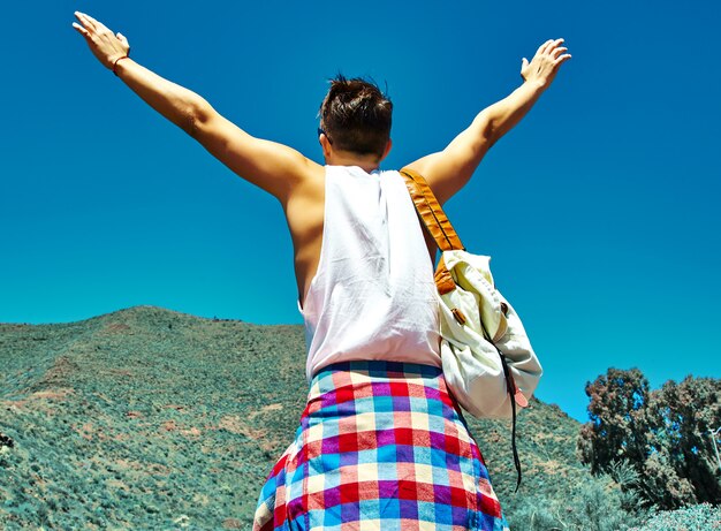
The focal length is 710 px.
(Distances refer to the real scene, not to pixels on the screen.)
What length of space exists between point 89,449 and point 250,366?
362 inches

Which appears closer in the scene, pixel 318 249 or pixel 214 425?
pixel 318 249

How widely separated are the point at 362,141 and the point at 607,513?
7431mm

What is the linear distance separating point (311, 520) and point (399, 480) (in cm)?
23

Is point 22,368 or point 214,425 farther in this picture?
point 22,368

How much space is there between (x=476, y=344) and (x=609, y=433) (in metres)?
8.88

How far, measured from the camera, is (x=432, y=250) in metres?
2.18

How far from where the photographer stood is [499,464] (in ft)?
42.2

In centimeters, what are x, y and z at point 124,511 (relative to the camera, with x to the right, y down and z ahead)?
(-296, 310, 894)

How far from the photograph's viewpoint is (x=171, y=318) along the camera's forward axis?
2470 centimetres

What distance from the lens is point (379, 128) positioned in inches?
88.4

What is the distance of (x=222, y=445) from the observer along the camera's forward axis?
532 inches

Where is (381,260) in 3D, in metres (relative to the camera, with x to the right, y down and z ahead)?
(0.06, -0.01, 1.98)

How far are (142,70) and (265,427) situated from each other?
1335 cm

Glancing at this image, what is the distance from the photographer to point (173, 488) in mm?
10406

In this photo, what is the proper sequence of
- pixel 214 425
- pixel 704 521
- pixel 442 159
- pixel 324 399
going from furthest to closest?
pixel 214 425 > pixel 704 521 > pixel 442 159 > pixel 324 399

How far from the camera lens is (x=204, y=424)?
47.8ft

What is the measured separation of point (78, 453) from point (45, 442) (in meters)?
0.52

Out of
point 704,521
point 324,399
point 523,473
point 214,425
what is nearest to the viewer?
point 324,399

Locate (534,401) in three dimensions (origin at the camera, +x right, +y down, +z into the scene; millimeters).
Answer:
(4194, 3266, 17078)

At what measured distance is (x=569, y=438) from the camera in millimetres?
14062

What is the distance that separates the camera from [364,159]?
2.27 metres

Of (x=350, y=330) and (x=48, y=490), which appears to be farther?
(x=48, y=490)
